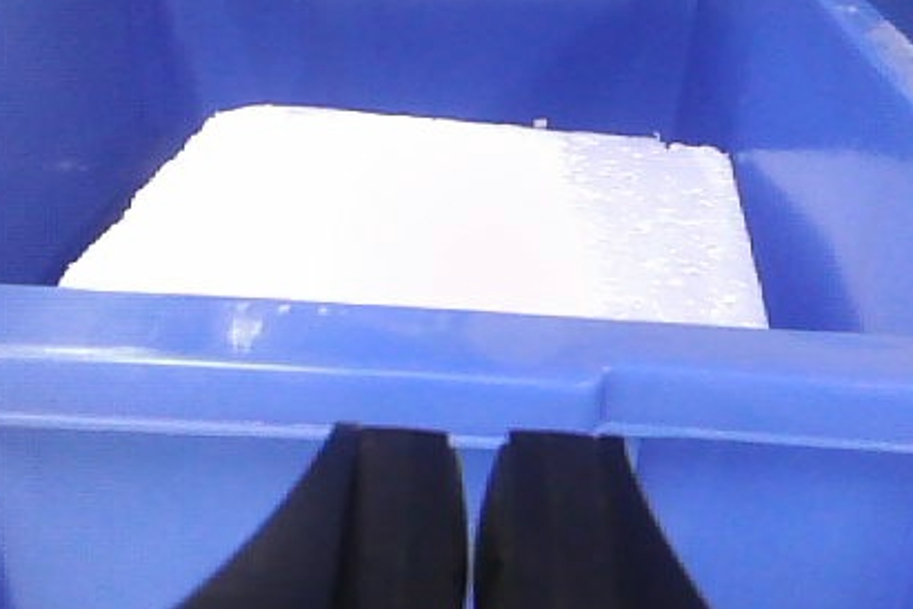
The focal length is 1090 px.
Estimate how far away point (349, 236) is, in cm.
41.5
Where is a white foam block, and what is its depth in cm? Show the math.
Position in the image: (287, 201)
Edge pixels: (139, 195), (744, 229)
Apparent size = √((744 - 139)² + (229 - 195)²) = 606 px
Real size ≈ 24.5 cm
Distance = focal length · real size / apparent size = 1090 · 24.5 / 606 = 44.1 cm
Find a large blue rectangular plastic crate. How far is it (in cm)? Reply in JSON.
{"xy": [7, 463], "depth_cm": 21.3}
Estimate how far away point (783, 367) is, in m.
0.19
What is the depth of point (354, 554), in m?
0.09
